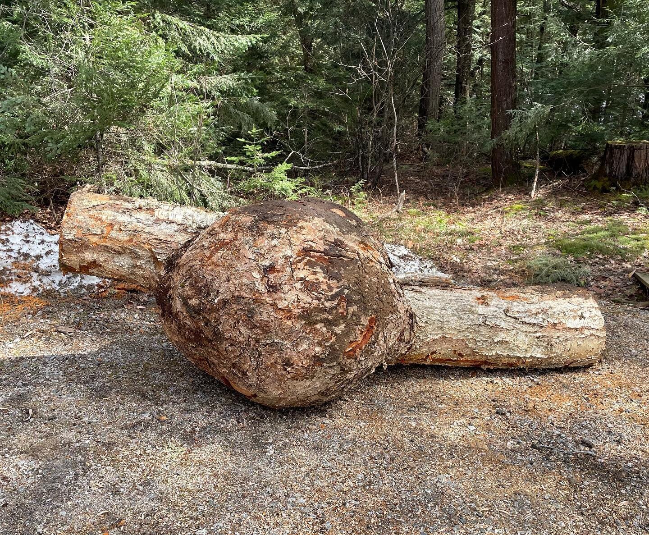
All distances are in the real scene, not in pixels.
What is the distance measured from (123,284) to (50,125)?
228 cm

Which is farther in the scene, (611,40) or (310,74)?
(310,74)

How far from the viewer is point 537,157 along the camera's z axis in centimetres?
857

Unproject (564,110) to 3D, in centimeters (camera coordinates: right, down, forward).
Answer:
(428, -280, 828)

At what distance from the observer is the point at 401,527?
226cm

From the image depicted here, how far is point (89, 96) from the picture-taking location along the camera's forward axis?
5.61 meters

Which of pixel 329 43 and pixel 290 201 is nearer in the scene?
pixel 290 201

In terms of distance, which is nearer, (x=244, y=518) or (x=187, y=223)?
(x=244, y=518)

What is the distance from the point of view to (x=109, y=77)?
5344mm

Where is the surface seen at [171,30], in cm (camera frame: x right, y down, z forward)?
(-249, -387, 759)

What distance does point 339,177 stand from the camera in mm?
10055

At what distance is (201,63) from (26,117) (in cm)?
338

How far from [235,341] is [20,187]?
514 cm

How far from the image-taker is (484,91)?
13391 mm

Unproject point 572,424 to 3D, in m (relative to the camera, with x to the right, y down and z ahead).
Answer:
(1.65, 1.05, 3.11)

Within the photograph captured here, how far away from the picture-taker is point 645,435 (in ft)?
9.73

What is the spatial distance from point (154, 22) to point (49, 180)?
306 cm

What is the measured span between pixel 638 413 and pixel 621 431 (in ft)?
0.94

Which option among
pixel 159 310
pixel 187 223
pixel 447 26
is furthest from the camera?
pixel 447 26

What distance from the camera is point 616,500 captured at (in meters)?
2.45

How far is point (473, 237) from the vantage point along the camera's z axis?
707 centimetres

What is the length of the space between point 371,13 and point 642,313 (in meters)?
7.95

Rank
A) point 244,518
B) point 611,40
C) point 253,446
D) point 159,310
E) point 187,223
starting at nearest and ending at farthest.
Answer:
point 244,518, point 253,446, point 159,310, point 187,223, point 611,40
